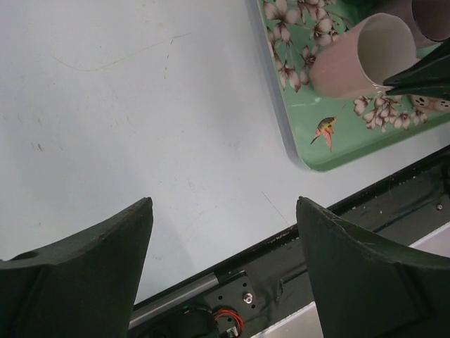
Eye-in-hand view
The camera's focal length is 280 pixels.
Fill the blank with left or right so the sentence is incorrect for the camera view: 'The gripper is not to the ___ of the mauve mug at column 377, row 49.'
left
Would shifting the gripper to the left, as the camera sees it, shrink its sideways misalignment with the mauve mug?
no
